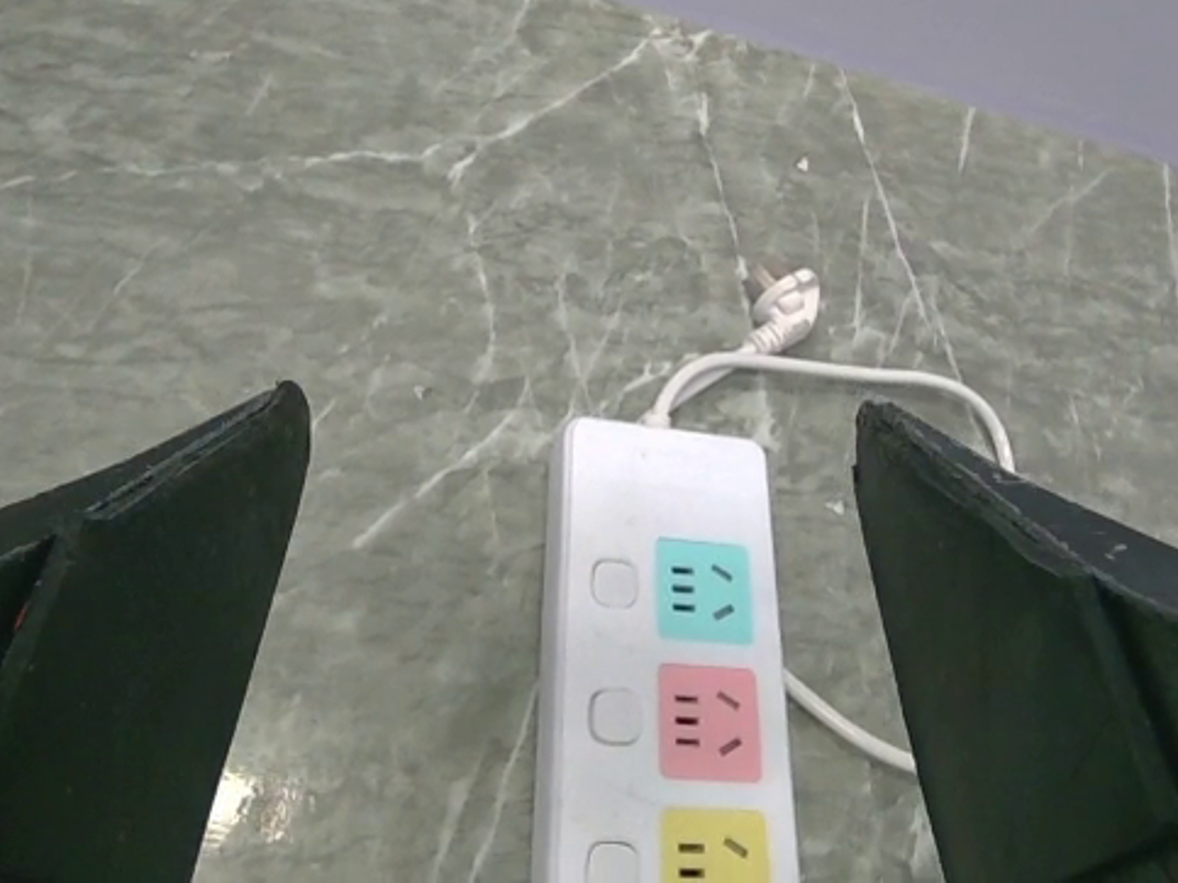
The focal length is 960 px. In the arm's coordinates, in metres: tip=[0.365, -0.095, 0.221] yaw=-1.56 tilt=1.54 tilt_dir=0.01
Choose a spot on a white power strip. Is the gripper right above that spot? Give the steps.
White power strip: at (664, 774)
Going straight down, the gripper lands at: (393, 730)
Error right in the image ~ 0.079 m
Error up in the image ~ -0.013 m
Image right, in the arm's axes = (cos(yaw), sin(yaw)) = (cos(-1.56), sin(-1.56)) = (0.011, -1.000)
Image up, in the arm's axes = (-sin(yaw), cos(yaw)) = (1.000, 0.011)
Move = error right * image right + error up * image up = 0.079 * (0.011, -1.000) + (-0.013) * (1.000, 0.011) = (-0.012, -0.079) m
Target = tip + move = (0.365, -0.095) + (-0.012, -0.079) = (0.353, -0.174) m
Length of the move = sqrt((-0.012)**2 + (-0.079)**2) = 0.080 m
Lined up (within 0.02 m)? 0.080 >= 0.02, so no
